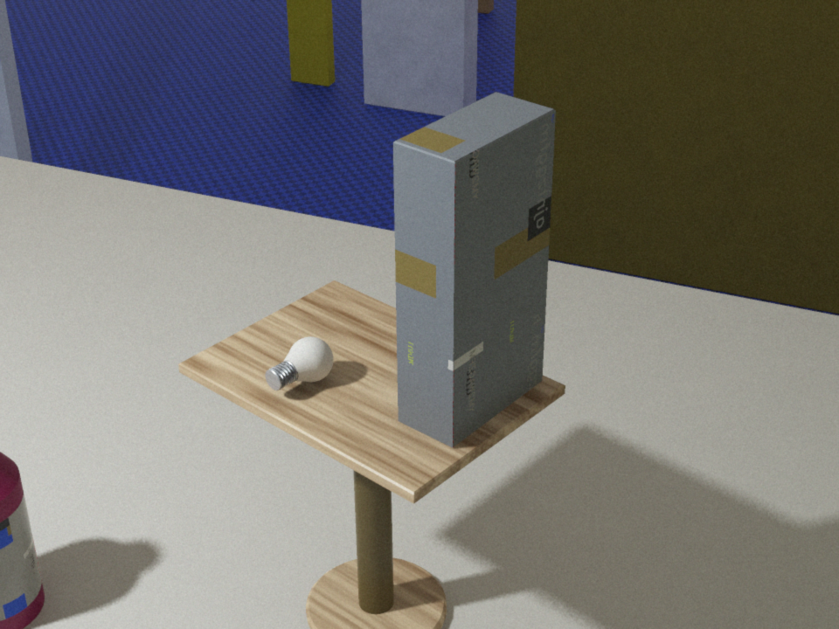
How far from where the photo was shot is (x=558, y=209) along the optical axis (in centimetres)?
270.0

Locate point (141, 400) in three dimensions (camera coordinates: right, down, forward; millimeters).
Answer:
(-235, 73, 1129)

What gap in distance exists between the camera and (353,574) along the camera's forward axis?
93.3cm

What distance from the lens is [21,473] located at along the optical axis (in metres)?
1.046

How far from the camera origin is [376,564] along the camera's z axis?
87.6 centimetres

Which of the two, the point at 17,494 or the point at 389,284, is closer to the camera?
the point at 17,494

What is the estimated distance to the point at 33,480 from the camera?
1.037 metres

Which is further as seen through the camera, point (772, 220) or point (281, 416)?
point (772, 220)

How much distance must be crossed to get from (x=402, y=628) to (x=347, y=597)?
0.048 m

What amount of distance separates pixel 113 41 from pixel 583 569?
328.0cm

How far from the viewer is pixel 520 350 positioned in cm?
77.0

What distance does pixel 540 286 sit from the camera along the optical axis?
0.763 m

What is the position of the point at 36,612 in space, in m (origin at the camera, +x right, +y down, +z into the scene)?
(-0.260, 0.203, 0.909)

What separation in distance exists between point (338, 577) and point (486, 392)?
0.242 metres

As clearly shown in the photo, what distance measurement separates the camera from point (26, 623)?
0.902 meters

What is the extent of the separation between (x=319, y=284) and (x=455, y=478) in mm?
327

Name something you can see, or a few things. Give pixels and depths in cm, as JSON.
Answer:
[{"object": "bulb", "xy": [301, 363], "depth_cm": 78.6}]

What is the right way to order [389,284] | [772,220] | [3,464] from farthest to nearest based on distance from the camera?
[772,220]
[389,284]
[3,464]
